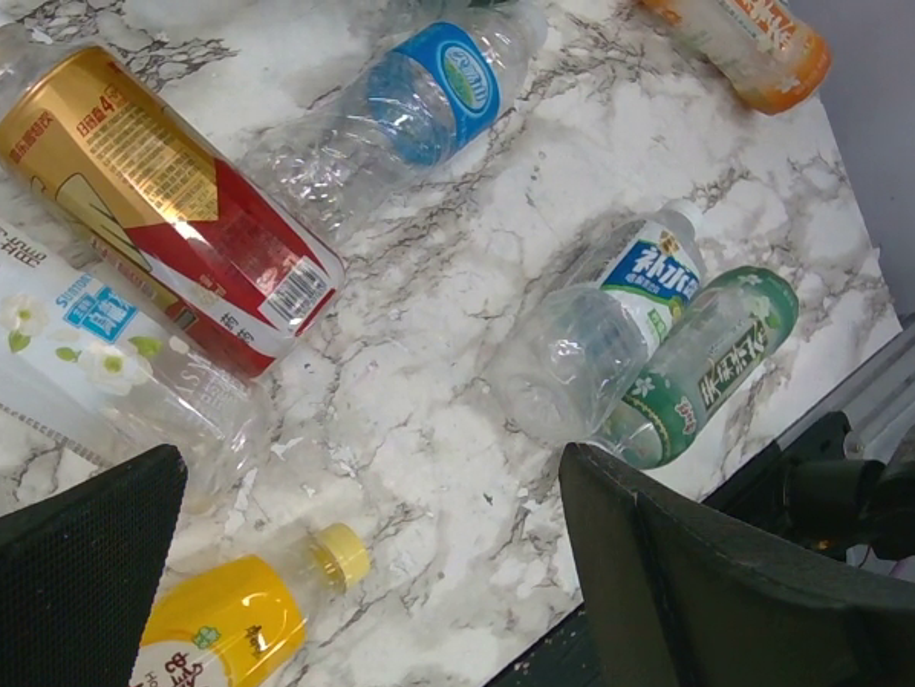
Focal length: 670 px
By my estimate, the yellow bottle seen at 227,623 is 26.6 centimetres from the camera.
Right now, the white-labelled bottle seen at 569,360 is 22.7 centimetres from the gripper tips.
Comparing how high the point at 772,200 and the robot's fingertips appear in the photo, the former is higher.
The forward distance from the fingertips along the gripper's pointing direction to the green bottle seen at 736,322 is 21.8 centimetres.
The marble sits 43.0 centimetres from the gripper's fingertips.
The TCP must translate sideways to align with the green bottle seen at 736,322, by 22.7 centimetres right.
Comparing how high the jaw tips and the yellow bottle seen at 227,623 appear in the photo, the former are higher.
